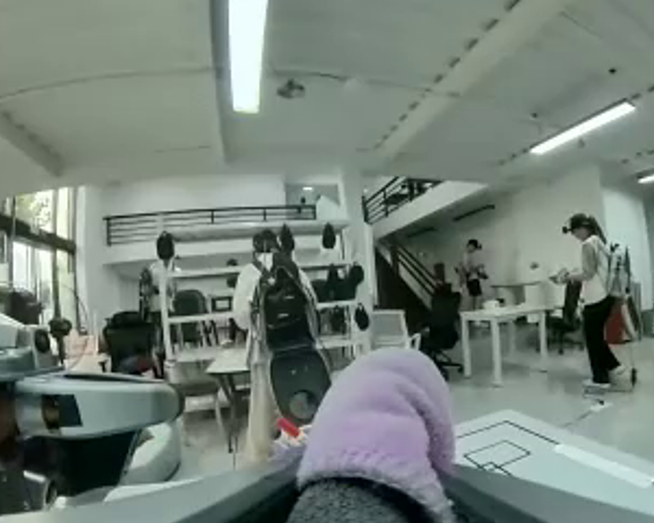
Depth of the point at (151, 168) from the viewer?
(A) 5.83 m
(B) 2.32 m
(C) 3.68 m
C

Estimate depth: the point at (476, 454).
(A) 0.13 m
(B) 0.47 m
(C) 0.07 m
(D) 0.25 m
B

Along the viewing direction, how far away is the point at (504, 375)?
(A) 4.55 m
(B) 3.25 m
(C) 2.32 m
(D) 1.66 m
B

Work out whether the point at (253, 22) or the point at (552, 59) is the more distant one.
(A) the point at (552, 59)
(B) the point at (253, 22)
A

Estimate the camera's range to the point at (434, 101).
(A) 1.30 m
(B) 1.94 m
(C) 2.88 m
C

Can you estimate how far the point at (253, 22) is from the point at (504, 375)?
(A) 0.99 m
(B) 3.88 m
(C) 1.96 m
B

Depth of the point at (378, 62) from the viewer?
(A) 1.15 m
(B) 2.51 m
B

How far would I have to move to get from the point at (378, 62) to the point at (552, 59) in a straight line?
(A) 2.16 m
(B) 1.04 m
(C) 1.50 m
C

